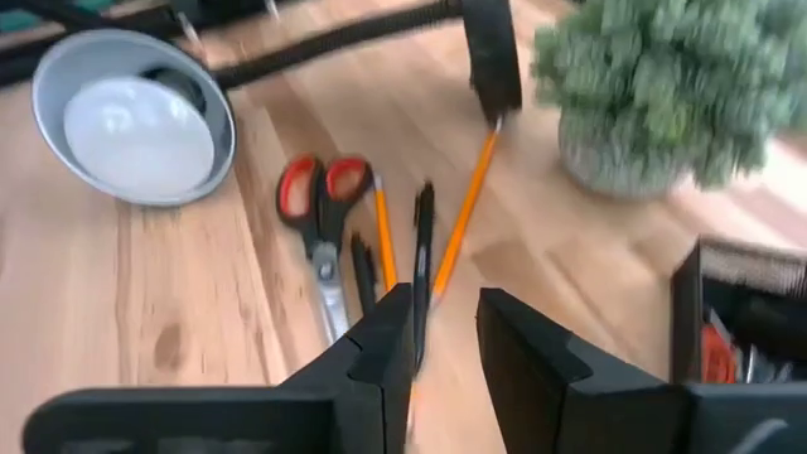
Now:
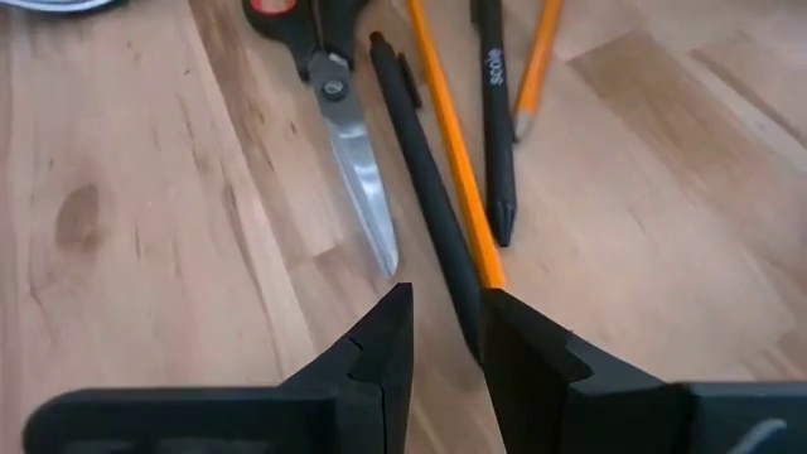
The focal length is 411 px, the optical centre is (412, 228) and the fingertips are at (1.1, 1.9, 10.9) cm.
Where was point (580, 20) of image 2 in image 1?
[481, 227]
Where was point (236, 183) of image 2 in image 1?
[263, 329]
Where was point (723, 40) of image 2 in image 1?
[564, 245]
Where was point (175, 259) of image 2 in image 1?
[225, 376]
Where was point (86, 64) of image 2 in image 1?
[176, 241]
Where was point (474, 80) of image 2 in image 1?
[410, 267]
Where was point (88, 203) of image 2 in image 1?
[175, 336]
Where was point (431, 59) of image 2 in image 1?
[386, 251]
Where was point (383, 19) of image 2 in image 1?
[362, 221]
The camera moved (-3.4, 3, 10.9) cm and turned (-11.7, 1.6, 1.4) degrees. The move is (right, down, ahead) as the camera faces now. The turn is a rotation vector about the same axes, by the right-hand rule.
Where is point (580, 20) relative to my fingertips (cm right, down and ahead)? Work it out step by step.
Match in image 1: (481, 227)
Lens distortion: small
Without the rotation = (481, 227) rotated by (11.7, -1.6, -1.4) degrees = (470, 140)
Parallax in y = 140 - 20 = 120 px
Pixels from centre = 140 - 228 = -88 px
Depth = (focal length × move down - pixels from centre × move ahead) / parallax = (411 × 3 - (-88) × 10.9) / 120 = (1233 - (-959.2)) / 120 = 2192.2 / 120 = 18.3 cm
Right of the camera = (x - centre x) × depth / focal length = (580 - 412) × 18.3 / 411 = 7.5 cm
Down from the camera = (y - centre y) × depth / focal length = (20 - 228) × 18.3 / 411 = -9.3 cm
Offset = (right, down, depth) - fingertips = (7.5, -9.3, 18.3) - (1.1, 1.9, 10.9) = (6.4, -11.2, 7.4) cm
Is that point where the fingertips would close? no
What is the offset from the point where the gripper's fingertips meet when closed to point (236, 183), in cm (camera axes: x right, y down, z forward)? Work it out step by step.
Match in image 1: (263, 329)
Lens distortion: small
Without the rotation = (263, 329) rotated by (11.7, -1.6, -1.4) degrees = (256, 247)
Parallax in y = 247 - 183 = 64 px
Pixels from centre = 247 - 228 = 19 px
Depth = (focal length × move down - pixels from centre × move ahead) / parallax = (411 × 3 - 19 × 10.9) / 64 = (1233 - 207.1) / 64 = 1025.9 / 64 = 16.0 cm
Right of the camera = (x - centre x) × depth / focal length = (236 - 412) × 16.0 / 411 = -6.9 cm
Down from the camera = (y - centre y) × depth / focal length = (183 - 228) × 16.0 / 411 = -1.8 cm
Offset = (right, down, depth) - fingertips = (-6.9, -1.8, 16.0) - (1.1, 1.9, 10.9) = (-8.0, -3.7, 5.1) cm
Is that point where the fingertips would close? no
